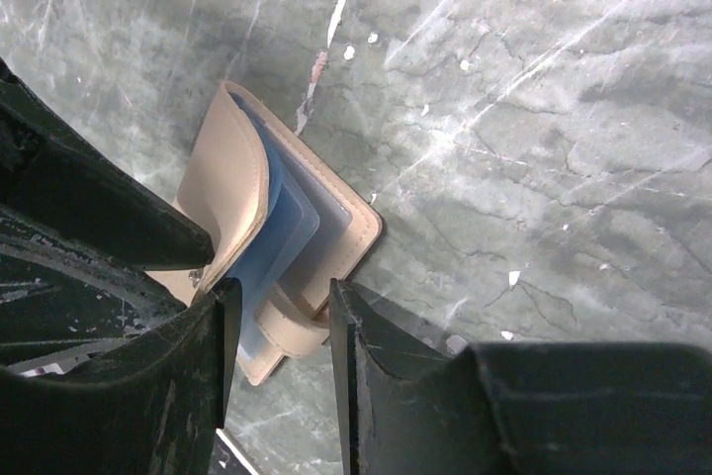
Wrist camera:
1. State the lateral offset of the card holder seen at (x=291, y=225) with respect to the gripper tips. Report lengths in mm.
2mm to the right
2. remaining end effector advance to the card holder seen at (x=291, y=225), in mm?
22mm
